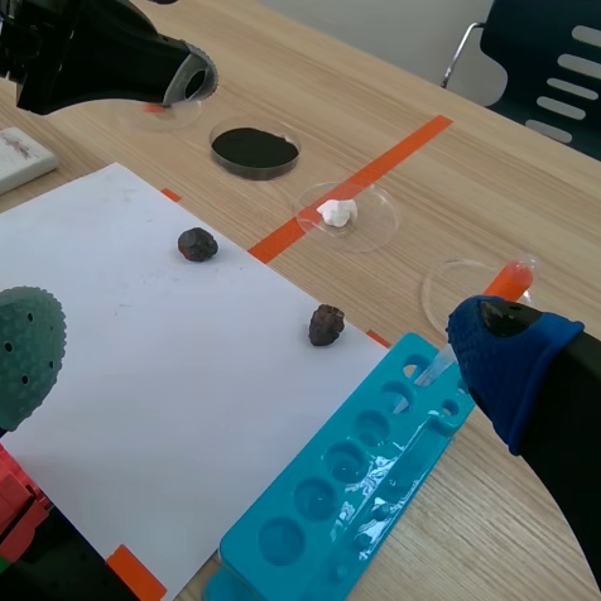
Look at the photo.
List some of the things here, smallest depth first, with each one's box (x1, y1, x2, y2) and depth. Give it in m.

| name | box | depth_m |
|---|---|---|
| dark brown rock | [308, 304, 345, 346] | 0.335 |
| dark brown rock | [178, 227, 218, 263] | 0.370 |
| clear petri dish | [420, 259, 533, 335] | 0.400 |
| white powder chunk | [317, 199, 357, 227] | 0.418 |
| clear petri dish | [293, 182, 400, 253] | 0.440 |
| black powder | [212, 128, 299, 181] | 0.473 |
| clear petri dish | [110, 100, 202, 133] | 0.493 |

